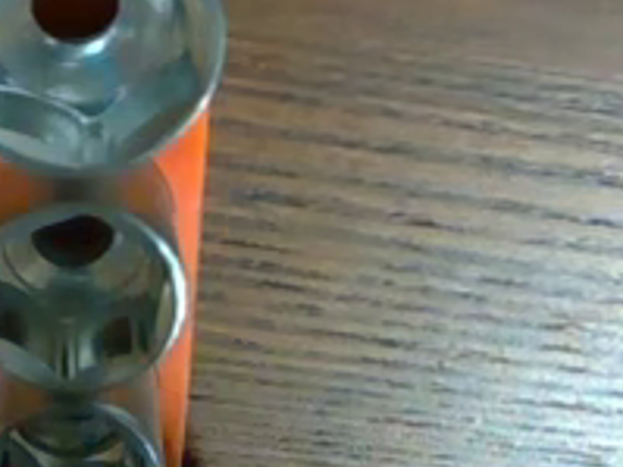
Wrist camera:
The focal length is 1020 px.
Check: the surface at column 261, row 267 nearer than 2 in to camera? no
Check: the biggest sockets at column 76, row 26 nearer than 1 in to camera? no
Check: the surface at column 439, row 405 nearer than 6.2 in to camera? yes
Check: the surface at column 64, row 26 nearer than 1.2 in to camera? no
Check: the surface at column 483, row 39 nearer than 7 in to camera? yes
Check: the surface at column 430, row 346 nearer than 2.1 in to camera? no
